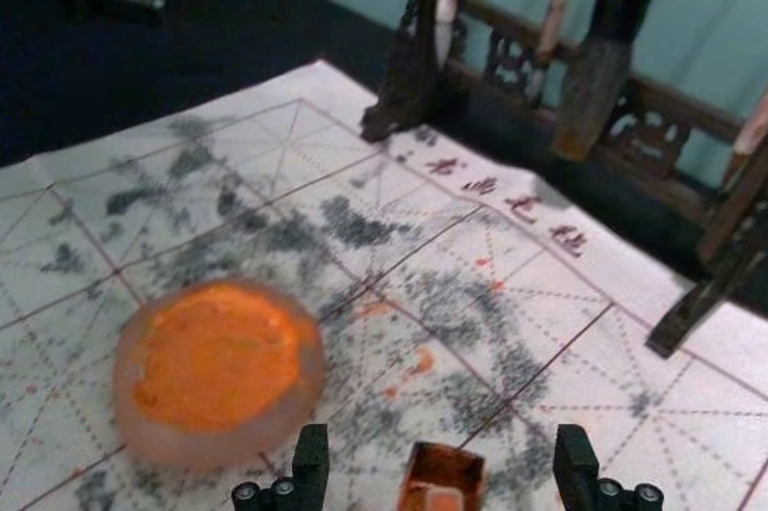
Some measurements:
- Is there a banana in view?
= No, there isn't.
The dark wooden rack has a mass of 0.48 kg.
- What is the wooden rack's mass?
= 0.48 kg
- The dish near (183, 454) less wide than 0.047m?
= Nope.
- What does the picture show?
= A gripper is over a gridded, ink-stained sheet holding a round container and a small block, with a dark wooden rack of hanging brushes behind.
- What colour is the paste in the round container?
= It is orange.
